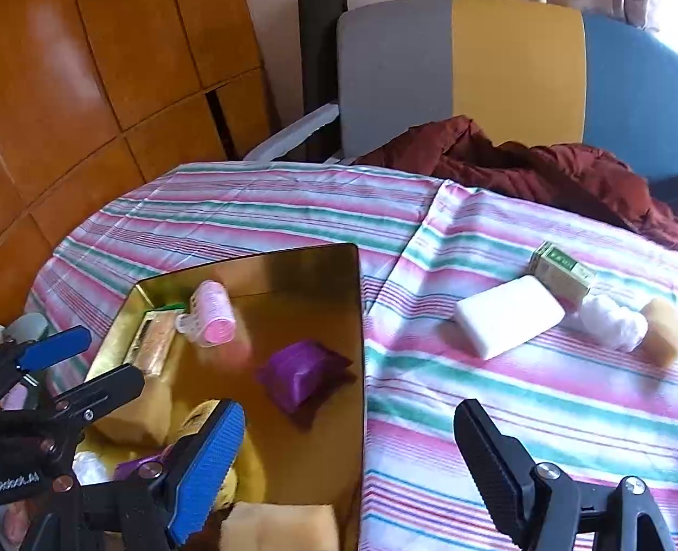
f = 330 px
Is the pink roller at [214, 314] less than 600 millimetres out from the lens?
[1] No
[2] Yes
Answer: 2
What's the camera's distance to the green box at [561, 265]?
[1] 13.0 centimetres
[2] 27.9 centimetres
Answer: 2
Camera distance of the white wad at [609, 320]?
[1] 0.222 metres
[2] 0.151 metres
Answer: 1
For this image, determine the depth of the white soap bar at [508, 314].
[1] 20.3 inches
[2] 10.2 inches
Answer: 2
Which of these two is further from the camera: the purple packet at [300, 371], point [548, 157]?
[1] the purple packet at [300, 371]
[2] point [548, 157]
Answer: 2
